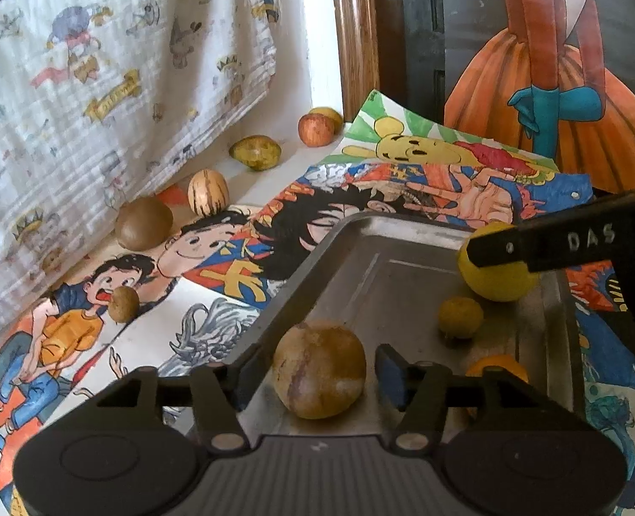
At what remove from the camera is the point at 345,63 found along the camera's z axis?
1.702ft

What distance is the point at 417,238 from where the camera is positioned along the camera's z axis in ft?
0.883

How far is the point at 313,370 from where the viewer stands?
0.125 meters

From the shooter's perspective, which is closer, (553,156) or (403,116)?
(403,116)

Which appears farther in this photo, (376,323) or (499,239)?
(376,323)

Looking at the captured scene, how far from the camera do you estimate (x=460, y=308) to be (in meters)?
0.175

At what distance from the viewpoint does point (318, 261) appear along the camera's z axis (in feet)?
0.785

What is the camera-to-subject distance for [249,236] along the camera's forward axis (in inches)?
11.72

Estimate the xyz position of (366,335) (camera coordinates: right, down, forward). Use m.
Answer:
(0.031, 0.049, 0.193)

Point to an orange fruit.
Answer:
(497, 363)

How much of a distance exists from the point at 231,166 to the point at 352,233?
0.835ft

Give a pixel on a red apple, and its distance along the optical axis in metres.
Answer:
(316, 128), 0.493 metres

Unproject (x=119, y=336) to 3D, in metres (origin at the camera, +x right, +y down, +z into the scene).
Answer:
(-0.155, 0.059, 0.205)

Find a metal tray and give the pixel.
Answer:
(384, 251)

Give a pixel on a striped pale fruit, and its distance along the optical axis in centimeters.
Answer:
(208, 191), 32.6 centimeters

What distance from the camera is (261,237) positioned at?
11.68 inches

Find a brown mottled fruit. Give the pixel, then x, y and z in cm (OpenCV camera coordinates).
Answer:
(319, 369), at (0.1, 4.6, 12.5)

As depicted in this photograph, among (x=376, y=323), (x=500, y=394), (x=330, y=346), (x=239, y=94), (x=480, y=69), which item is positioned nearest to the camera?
(x=500, y=394)

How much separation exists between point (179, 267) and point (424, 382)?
0.249 m

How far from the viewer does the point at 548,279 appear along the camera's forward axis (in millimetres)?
203

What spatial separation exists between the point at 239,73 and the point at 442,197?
1.018 ft

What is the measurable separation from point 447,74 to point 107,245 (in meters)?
0.767

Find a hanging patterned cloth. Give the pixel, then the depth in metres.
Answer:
(105, 86), 0.214 metres
